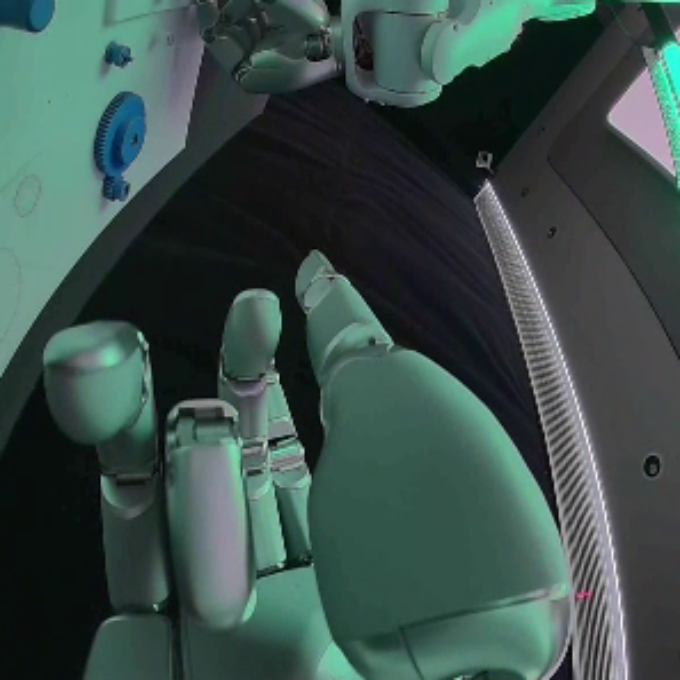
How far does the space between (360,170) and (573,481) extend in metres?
1.653

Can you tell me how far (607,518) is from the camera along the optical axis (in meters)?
0.898

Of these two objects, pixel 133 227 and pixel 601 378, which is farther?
pixel 601 378

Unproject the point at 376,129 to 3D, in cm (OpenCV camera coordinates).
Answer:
(28.4, -132.6, 223.8)

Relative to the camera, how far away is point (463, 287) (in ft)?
5.330

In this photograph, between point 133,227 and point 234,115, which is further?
point 234,115

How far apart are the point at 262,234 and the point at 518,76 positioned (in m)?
2.668

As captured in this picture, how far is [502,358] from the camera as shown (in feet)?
4.909

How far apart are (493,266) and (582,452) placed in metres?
1.308

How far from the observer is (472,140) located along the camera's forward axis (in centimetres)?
263.7

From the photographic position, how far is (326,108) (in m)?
1.915

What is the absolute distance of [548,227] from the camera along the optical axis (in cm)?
182.6

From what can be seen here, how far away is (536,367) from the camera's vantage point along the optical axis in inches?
61.26

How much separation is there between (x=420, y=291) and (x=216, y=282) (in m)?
0.869

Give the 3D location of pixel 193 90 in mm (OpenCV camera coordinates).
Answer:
(-176, -251, 316)

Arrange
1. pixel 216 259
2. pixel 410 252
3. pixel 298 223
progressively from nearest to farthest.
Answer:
pixel 216 259
pixel 298 223
pixel 410 252

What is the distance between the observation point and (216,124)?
1.512 feet

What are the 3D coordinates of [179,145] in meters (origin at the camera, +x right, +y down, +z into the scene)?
(-0.210, -0.212, 0.355)

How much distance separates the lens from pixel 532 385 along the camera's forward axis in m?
1.543

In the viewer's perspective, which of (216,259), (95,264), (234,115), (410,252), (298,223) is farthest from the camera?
(410,252)

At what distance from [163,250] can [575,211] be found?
2.235m

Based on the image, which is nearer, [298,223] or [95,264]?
[95,264]

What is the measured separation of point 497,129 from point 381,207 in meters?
1.925
